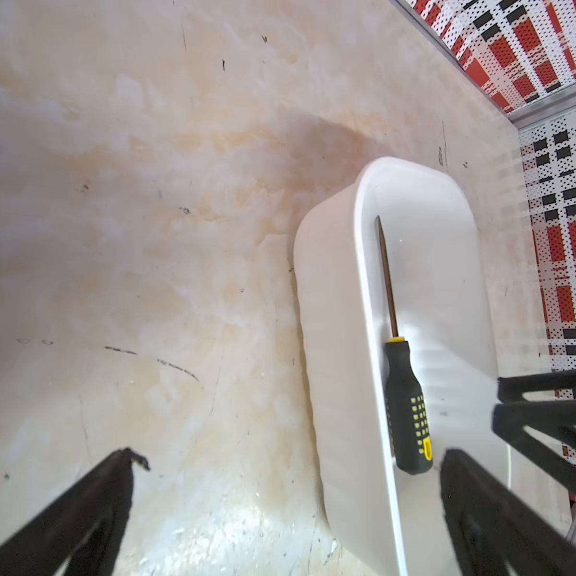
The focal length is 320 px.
Prompt: Estimate the left/right move needed to align the gripper with the screwdriver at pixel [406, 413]. Use cm. A rough figure will do. Don't use digits.
Response: ten centimetres right

Prompt: Suppose you drive the end effector forward by 5 centimetres. Would you still come up short of the screwdriver?
Response: yes

